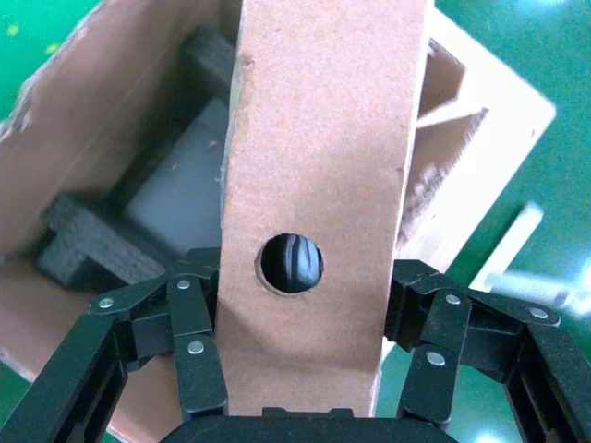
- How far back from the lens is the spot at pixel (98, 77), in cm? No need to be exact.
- ~36cm
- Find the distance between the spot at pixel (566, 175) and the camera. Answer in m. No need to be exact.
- ~0.63m
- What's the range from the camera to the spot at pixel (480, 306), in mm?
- ~114mm
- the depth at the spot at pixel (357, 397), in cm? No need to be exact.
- ~12cm
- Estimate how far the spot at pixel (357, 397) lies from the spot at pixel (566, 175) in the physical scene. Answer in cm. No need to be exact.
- ~64cm
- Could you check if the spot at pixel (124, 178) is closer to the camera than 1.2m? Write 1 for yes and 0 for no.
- 1
